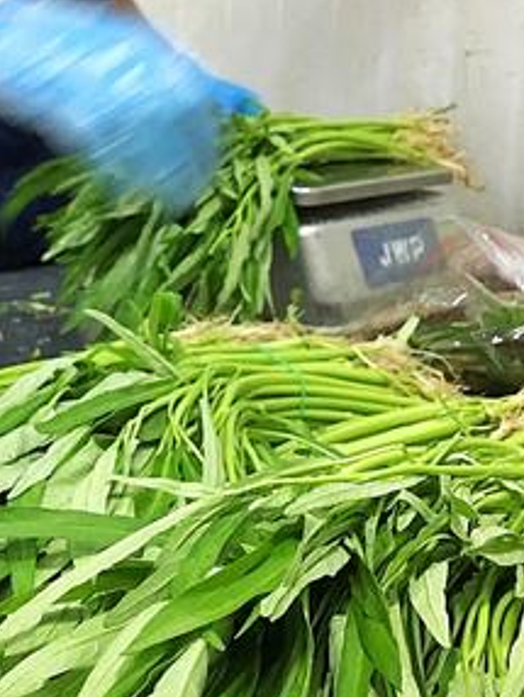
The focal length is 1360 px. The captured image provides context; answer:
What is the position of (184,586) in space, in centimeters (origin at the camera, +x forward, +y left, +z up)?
(64, 4, -11)

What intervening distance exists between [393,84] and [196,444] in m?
1.40

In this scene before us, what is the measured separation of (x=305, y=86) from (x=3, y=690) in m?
1.76

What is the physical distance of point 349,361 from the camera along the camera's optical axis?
1042 mm

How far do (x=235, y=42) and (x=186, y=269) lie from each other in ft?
3.59

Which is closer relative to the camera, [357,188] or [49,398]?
[49,398]

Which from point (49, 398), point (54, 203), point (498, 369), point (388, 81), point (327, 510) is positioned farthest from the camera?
point (388, 81)

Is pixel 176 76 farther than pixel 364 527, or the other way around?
pixel 176 76

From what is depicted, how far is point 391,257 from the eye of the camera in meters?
1.43

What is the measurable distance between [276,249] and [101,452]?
0.59m

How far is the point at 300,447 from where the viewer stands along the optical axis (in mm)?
866

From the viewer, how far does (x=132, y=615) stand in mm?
637

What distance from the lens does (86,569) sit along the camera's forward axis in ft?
2.18

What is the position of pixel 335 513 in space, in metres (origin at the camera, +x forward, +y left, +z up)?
(0.72, -0.04, -0.08)

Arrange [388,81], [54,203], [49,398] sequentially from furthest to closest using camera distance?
[388,81], [54,203], [49,398]

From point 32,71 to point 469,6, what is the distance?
1025 millimetres

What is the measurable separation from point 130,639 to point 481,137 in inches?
61.0

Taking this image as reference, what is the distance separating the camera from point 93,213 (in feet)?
4.76

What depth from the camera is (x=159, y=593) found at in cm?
65

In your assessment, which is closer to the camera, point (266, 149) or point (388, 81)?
point (266, 149)

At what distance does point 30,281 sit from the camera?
5.81ft

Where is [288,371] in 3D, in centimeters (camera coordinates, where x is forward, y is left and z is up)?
(99, -2, -2)

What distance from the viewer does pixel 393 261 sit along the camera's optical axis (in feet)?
4.71
